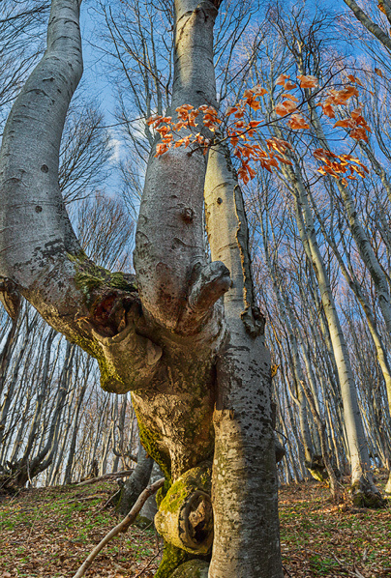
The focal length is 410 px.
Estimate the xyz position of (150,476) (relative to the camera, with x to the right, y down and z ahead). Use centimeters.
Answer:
(-59, 227, 580)

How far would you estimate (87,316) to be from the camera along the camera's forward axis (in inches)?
78.1

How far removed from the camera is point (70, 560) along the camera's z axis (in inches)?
168

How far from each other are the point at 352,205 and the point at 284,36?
4033 mm

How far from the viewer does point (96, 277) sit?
81.1 inches

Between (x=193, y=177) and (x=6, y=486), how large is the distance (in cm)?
812

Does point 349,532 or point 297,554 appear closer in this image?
point 297,554

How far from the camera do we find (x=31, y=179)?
2.06 metres

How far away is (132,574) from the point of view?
3.61 meters

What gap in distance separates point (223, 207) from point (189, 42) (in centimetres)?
121

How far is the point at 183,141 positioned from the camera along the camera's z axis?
2203 mm

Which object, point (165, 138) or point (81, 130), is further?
point (81, 130)

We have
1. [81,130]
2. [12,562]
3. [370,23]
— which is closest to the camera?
[12,562]

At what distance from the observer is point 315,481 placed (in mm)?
13188

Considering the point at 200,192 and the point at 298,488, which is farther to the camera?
the point at 298,488

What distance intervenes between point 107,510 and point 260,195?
9.11 metres

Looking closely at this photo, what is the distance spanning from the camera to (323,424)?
935 centimetres

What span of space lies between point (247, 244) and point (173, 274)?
95cm

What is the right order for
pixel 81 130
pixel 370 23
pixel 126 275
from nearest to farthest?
pixel 126 275 → pixel 370 23 → pixel 81 130

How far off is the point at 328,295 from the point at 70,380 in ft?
32.4

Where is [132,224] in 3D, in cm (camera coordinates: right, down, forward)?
(-216, -227, 1375)

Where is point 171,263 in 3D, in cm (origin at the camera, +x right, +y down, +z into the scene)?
(-11, -14, 195)

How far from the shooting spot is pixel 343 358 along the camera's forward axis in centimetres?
712
